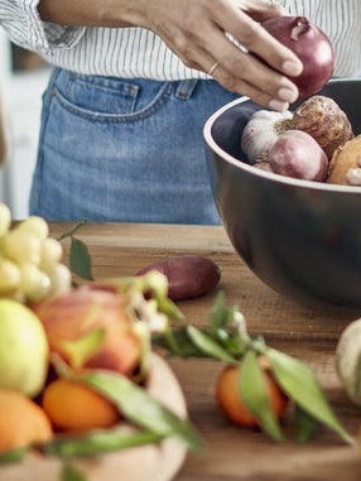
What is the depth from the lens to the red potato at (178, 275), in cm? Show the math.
Edge pixels: (138, 274), (216, 264)
True span across the line of sight ≈ 7.9 cm
Span in pixels = √((216 − 138)² + (274 − 264)²) = 79 px
Focal length ≈ 910 px
Depth = focal length × true span ÷ span in pixels = 910 × 7.9 ÷ 79 = 91.0 cm
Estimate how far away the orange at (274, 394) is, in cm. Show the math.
Edge pixels: (215, 399), (286, 399)
True span across the line of sight ≈ 5.4 cm
Span in pixels = 286 − 215 = 71 px
Depth = focal length × true span ÷ span in pixels = 910 × 5.4 ÷ 71 = 69.2 cm
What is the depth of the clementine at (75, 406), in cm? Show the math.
Edge pixels: (41, 406), (114, 406)
True span across the line of sight ≈ 4.9 cm
Span in pixels = 114 − 41 = 73 px
Depth = focal length × true span ÷ span in pixels = 910 × 4.9 ÷ 73 = 61.1 cm
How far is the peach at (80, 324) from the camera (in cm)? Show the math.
Edge pixels: (44, 331), (137, 331)
True span across the line of sight ≈ 6.5 cm
Span in pixels = 137 − 44 = 93 px
Depth = focal length × true span ÷ span in pixels = 910 × 6.5 ÷ 93 = 63.6 cm
